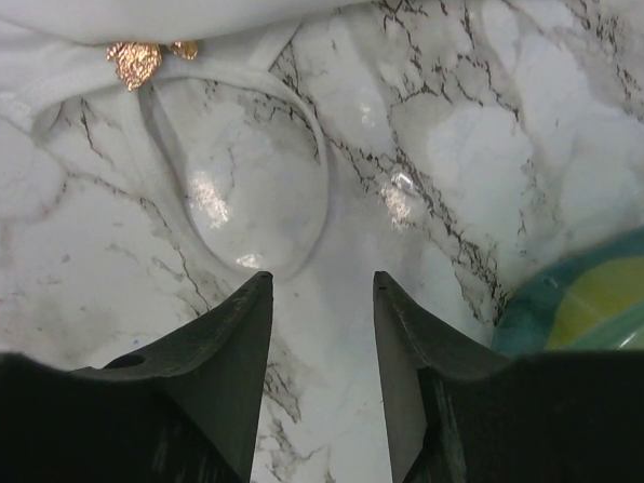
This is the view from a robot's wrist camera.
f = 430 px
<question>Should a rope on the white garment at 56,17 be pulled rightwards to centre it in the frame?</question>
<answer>Yes</answer>
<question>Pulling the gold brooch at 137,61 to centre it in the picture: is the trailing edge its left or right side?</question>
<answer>Left</answer>
